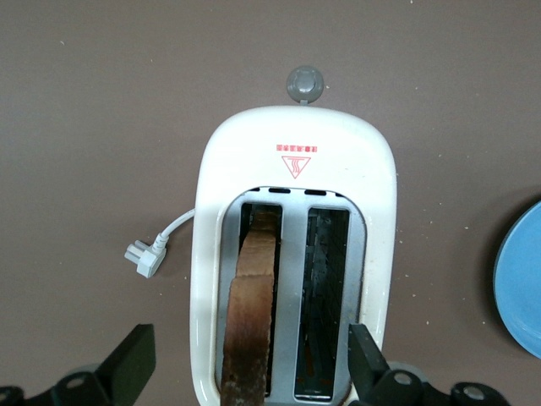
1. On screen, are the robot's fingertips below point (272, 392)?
no
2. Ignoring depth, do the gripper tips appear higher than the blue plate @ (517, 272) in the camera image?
no
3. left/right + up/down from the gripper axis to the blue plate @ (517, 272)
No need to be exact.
right: 28 centimetres, down: 3 centimetres
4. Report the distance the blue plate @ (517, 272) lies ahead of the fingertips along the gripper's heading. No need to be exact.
19 centimetres
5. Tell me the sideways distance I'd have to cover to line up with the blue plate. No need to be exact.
right: 28 centimetres
